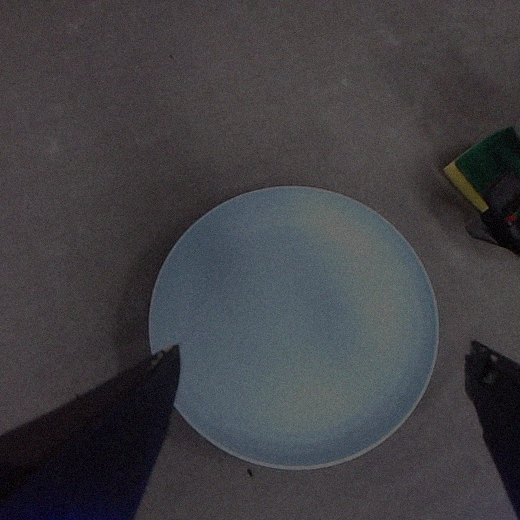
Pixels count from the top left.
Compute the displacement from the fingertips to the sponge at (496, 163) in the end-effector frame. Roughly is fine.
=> Estimate: 14cm right, 1cm up and 29cm forward.
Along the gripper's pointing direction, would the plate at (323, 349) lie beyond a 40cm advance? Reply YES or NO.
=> NO
